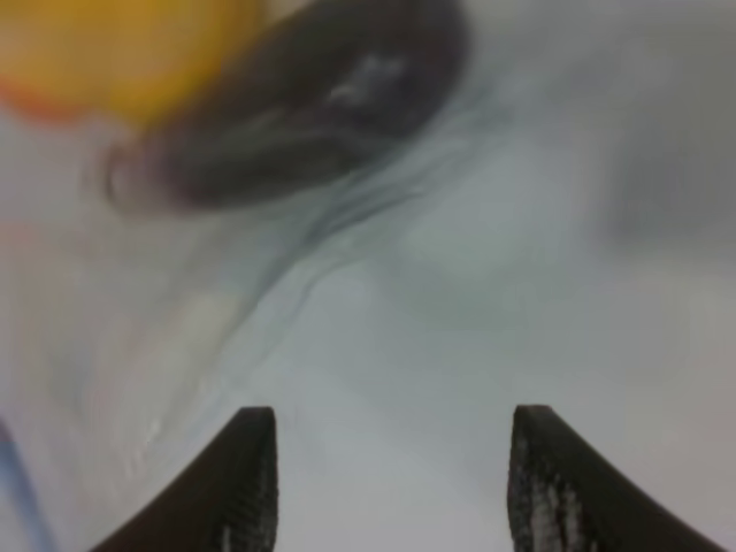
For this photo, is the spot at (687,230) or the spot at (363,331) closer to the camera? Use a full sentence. Between the spot at (687,230) and the spot at (363,331), the one more in the foreground is the spot at (687,230).
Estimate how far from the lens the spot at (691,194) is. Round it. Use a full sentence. In this image, the depth of the spot at (691,194) is roughly 14 cm.
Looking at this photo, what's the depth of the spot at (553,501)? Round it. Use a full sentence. The camera is separated from the spot at (553,501) by 10 cm.
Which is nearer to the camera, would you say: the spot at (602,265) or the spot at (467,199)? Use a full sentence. Of the spot at (602,265) and the spot at (467,199), the one in front from the camera's view is the spot at (602,265).
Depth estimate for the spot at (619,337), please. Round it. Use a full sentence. The photo places the spot at (619,337) at a depth of 16 cm.
